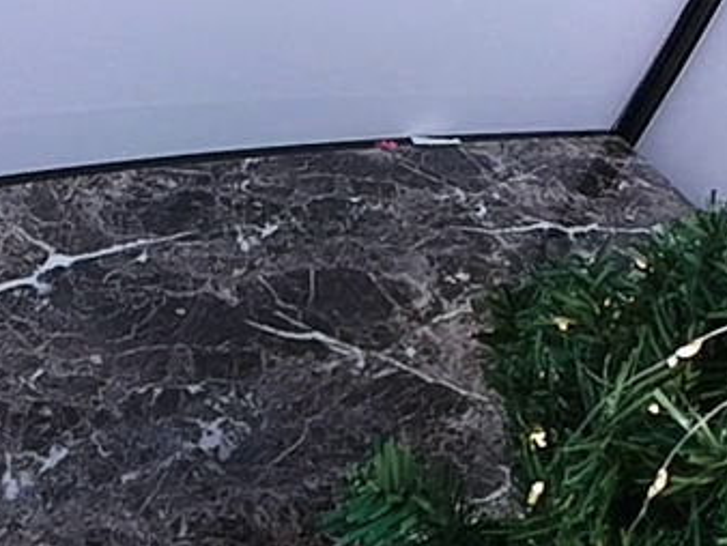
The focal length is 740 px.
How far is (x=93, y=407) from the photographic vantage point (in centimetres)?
38.8

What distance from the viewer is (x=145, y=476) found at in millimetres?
368

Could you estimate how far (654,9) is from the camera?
84.6cm

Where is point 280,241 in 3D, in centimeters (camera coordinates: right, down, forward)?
(-6.1, -2.3, 54.5)

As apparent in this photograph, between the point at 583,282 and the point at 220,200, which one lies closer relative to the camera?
the point at 583,282

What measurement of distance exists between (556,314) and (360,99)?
0.497 meters

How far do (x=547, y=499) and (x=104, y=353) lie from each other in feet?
1.014

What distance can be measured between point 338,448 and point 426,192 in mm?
305

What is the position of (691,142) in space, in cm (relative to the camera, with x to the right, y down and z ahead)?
(45.2, -18.1, 94.2)

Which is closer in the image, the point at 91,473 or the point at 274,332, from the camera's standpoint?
the point at 91,473

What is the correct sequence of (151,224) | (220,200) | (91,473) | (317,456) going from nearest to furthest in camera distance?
1. (91,473)
2. (317,456)
3. (151,224)
4. (220,200)

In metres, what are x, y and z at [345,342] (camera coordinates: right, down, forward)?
(-0.012, 0.046, 0.491)

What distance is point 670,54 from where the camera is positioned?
91.6 centimetres

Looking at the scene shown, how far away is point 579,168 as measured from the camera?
81.7 centimetres

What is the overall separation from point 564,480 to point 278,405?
27.7 centimetres

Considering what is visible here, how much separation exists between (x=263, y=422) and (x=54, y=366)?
12.6cm

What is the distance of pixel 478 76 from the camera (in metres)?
0.758

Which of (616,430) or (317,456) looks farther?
(317,456)

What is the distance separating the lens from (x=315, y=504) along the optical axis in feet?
1.287

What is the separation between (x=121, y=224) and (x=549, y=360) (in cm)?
36.9

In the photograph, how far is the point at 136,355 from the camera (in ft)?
1.389

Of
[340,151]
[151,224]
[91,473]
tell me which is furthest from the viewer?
[340,151]

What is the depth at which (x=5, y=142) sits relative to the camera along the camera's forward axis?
19.70 inches
